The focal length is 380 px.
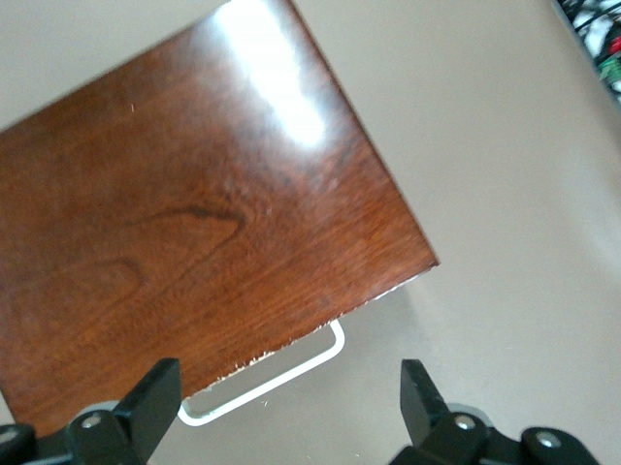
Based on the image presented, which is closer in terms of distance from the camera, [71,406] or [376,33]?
[71,406]

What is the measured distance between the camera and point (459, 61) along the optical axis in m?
0.498

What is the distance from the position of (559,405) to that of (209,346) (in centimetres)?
45.2

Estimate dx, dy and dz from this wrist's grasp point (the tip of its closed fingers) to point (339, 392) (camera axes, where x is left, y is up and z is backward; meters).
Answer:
(-0.043, -0.139, -0.319)

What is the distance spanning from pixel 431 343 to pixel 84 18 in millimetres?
653

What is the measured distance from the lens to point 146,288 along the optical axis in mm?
286

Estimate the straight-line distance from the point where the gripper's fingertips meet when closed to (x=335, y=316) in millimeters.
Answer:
118

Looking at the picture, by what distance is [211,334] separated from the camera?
283 millimetres

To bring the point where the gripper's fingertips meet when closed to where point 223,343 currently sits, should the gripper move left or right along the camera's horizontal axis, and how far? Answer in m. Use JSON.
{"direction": "left", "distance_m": 0.057}

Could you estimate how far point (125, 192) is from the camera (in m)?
0.291

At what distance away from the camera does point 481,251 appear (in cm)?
48.5

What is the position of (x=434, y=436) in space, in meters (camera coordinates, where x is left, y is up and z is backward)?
(-0.032, -0.053, -0.099)

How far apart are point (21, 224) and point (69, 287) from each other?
6.4 cm

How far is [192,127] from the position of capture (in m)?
0.291

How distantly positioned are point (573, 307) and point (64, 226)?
568mm

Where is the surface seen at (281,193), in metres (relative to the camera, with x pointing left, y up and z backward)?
(0.024, 0.033, -0.285)

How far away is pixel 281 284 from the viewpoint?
0.925 ft

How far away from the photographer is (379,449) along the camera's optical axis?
0.478 m

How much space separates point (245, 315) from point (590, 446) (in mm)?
483

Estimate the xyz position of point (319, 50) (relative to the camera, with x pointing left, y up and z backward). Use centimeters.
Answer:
(-0.5, 14.6, -29.3)

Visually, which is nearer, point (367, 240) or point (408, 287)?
point (367, 240)

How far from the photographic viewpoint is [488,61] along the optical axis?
1.629 ft

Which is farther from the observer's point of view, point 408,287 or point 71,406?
point 408,287

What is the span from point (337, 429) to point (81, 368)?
321 mm

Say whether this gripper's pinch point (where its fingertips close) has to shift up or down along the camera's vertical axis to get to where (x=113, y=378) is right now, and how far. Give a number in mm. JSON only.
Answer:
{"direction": "down", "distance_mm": 46}
